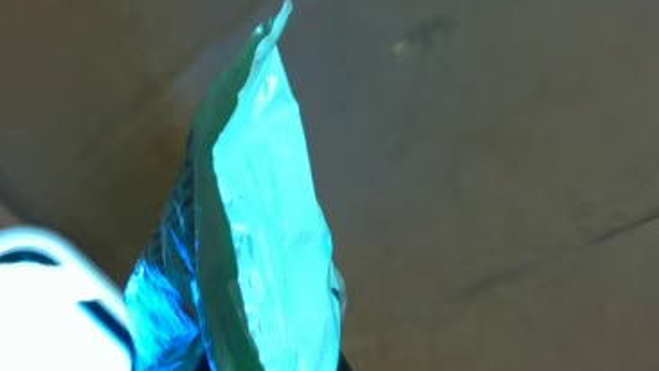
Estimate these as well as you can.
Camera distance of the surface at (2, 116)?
27.1 centimeters or so.
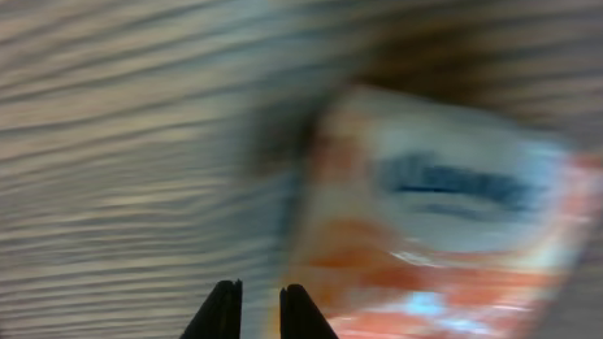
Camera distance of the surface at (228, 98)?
11.0 centimeters or so.
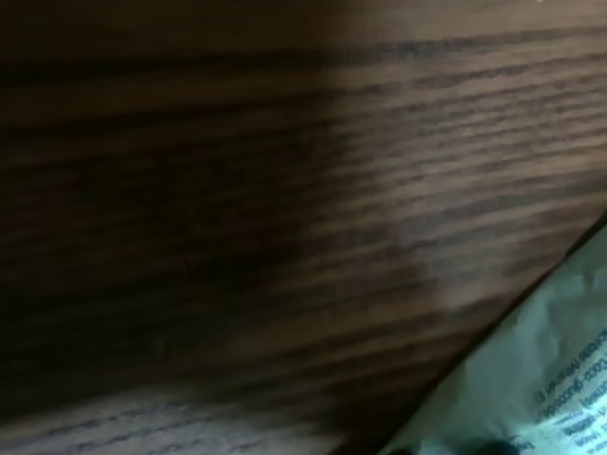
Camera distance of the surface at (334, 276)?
8.5 centimeters or so.
